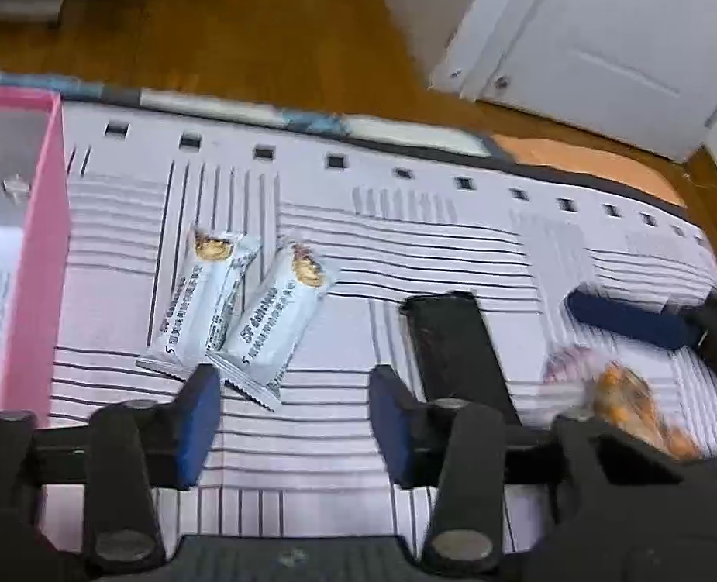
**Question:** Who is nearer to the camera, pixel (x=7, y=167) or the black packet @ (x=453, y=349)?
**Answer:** pixel (x=7, y=167)

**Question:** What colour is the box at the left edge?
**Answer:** The box at the left edge is pink.

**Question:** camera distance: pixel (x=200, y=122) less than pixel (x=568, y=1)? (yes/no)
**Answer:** yes

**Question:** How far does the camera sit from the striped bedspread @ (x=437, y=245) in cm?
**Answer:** 41.2 cm

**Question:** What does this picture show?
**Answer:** A dark gripper is held over a white patterned cloth with striped lines, on which lie some wrapped snacks and a black item, with a wooden floor beyond.

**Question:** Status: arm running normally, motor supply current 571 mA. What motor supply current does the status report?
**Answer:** The reported motor supply current is 571 mA.

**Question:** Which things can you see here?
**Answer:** I can see two white wrapped snacks, a black item, a colourful packet, part of a pink box, a patterned cloth, a wooden floor, a white door and dark gripper parts.

